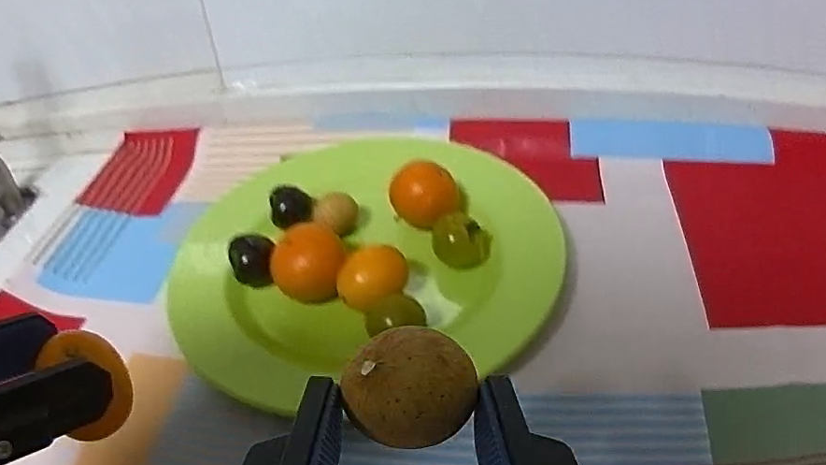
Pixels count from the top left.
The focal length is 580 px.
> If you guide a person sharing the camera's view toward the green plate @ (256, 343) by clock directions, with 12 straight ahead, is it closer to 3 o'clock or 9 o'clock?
9 o'clock
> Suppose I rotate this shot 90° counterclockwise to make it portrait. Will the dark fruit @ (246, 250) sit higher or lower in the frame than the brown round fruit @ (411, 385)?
lower
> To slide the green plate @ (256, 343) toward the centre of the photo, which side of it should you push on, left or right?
left
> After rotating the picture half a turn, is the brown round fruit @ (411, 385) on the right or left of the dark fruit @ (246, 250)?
left
